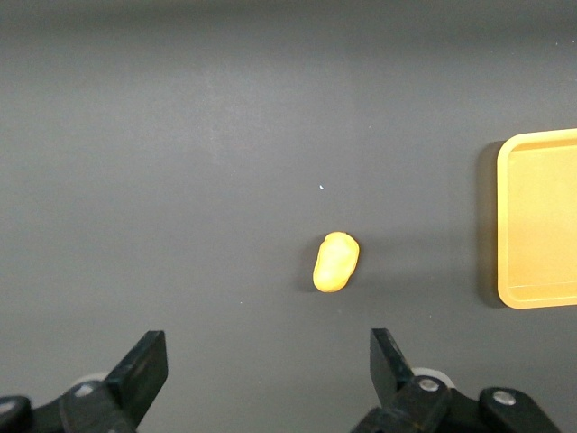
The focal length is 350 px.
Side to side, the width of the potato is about 58 mm.
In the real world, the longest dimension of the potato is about 91 mm.
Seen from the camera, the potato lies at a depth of 499 mm.
